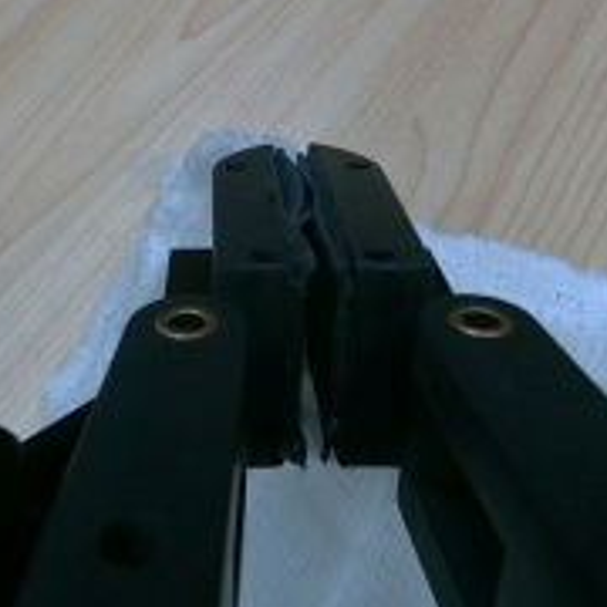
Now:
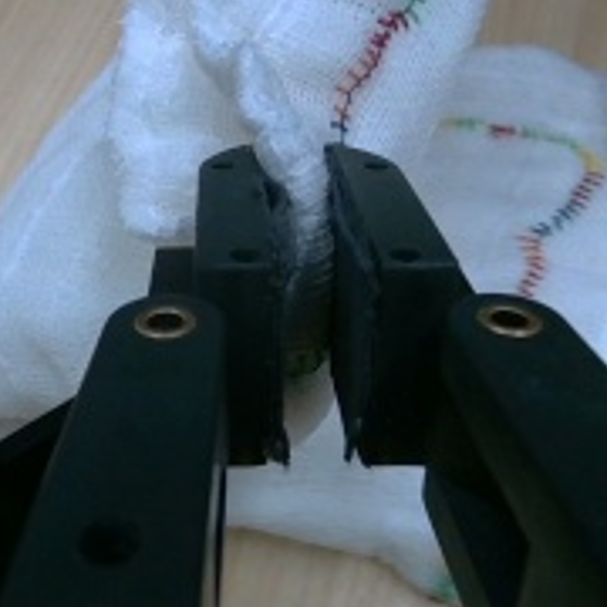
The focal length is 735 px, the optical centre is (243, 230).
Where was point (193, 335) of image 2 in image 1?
on the gripper
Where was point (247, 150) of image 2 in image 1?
moved
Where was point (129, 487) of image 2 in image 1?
on the gripper
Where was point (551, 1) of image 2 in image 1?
out of view
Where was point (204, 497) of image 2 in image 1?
on the gripper
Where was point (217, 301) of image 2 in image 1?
on the gripper
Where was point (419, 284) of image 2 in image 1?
on the gripper
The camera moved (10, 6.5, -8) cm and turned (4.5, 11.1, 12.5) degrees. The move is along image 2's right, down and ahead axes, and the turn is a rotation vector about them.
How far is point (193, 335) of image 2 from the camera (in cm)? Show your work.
Match in image 1: it moves with the camera, so can't triangulate
Estimated depth ~ 7.1 cm
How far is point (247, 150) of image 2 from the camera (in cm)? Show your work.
Match in image 1: it moved, so can't triangulate
Estimated depth ~ 10.4 cm
